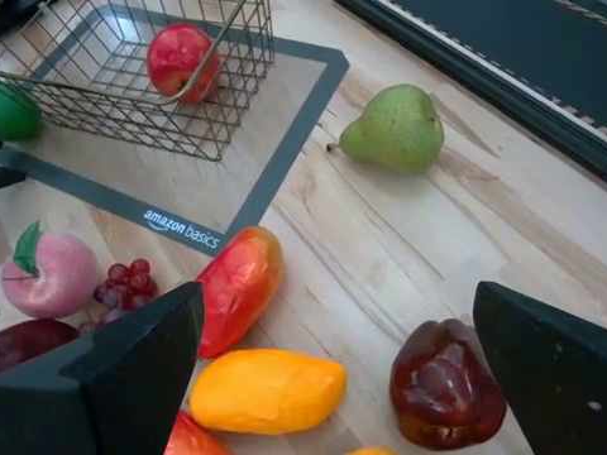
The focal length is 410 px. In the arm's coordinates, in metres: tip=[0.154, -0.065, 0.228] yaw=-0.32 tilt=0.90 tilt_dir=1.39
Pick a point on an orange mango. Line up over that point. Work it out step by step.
Orange mango: at (266, 391)
Spot straight below the gripper: (370, 410)
Gap right in the image ≈ -0.069 m
Gap up in the image ≈ 0.007 m
Image right, in the arm's axes = (cos(yaw), sin(yaw)) = (cos(-0.32), sin(-0.32)) = (0.949, -0.315)
Image up, in the arm's axes = (-sin(yaw), cos(yaw)) = (0.315, 0.949)
Move = gap right × image right + gap up × image up = -0.069 × (0.949, -0.315) + 0.007 × (0.315, 0.949) = (-0.063, 0.028) m
Goal = tip + move = (0.154, -0.065) + (-0.063, 0.028) = (0.091, -0.037) m
Length of the move = √((-0.063)² + 0.028²) = 0.069 m
Lined up before the move (within 0.02 m)? 0.069 ≥ 0.02, so no
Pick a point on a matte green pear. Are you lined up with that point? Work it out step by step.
Matte green pear: at (392, 138)
Spot straight below the gripper: (370, 410)
Gap right in the image ≈ 0.037 m
Gap up in the image ≈ 0.209 m
Image right, in the arm's axes = (cos(yaw), sin(yaw)) = (cos(-0.32), sin(-0.32)) = (0.949, -0.315)
Image up, in the arm's axes = (-sin(yaw), cos(yaw)) = (0.315, 0.949)
Move = gap right × image right + gap up × image up = 0.037 × (0.949, -0.315) + 0.209 × (0.315, 0.949) = (0.101, 0.187) m
Goal = tip + move = (0.154, -0.065) + (0.101, 0.187) = (0.255, 0.122) m
Length of the move = √(0.101² + 0.187²) = 0.213 m
Lined up (within 0.02 m)? 0.213 ≥ 0.02, so no
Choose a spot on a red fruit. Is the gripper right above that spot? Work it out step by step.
Red fruit: at (181, 43)
Spot straight below the gripper: (370, 410)
Gap right in the image ≈ -0.162 m
Gap up in the image ≈ 0.336 m
Image right, in the arm's axes = (cos(yaw), sin(yaw)) = (cos(-0.32), sin(-0.32)) = (0.949, -0.315)
Image up, in the arm's axes = (-sin(yaw), cos(yaw)) = (0.315, 0.949)
Move = gap right × image right + gap up × image up = -0.162 × (0.949, -0.315) + 0.336 × (0.315, 0.949) = (-0.048, 0.370) m
Goal = tip + move = (0.154, -0.065) + (-0.048, 0.370) = (0.106, 0.305) m
Length of the move = √((-0.048)² + 0.370²) = 0.373 m
Lined up (within 0.02 m)? 0.373 ≥ 0.02, so no
